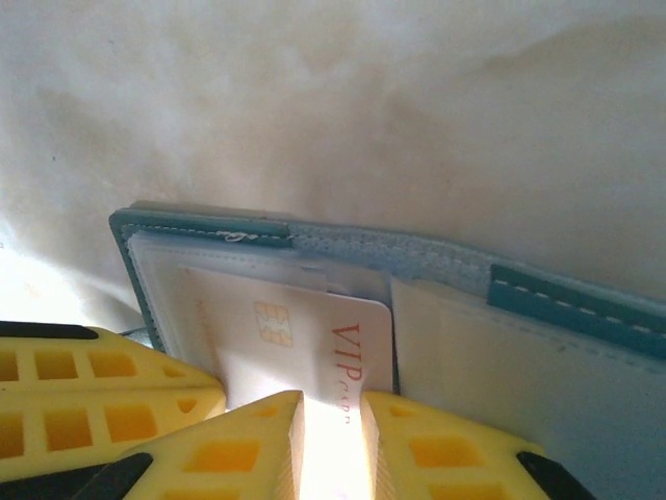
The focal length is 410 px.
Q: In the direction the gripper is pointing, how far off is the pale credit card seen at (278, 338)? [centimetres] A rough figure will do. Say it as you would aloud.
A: One centimetre.
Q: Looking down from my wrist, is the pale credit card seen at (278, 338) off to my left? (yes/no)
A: Yes.
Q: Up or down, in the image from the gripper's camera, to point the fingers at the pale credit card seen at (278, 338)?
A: Up.
